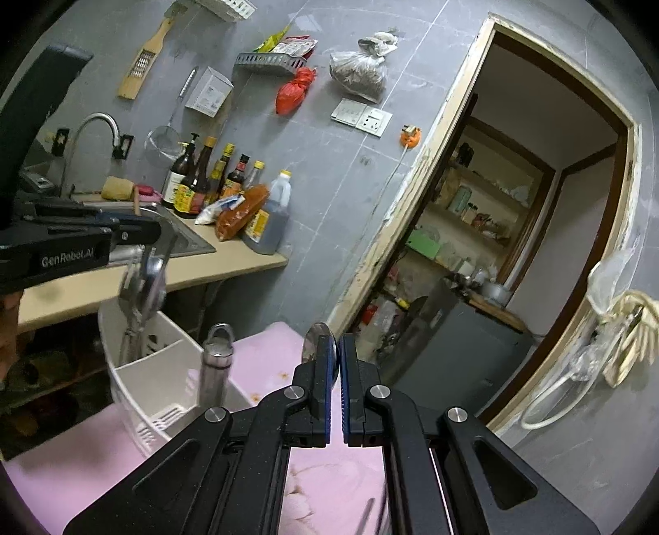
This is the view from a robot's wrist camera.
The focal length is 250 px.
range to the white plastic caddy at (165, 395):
17.4 cm
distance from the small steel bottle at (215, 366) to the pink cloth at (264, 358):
23.8 cm
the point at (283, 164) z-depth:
74.3 cm
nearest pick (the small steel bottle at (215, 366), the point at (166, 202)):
The small steel bottle at (215, 366)
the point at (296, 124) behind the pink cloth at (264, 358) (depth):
35.1 cm
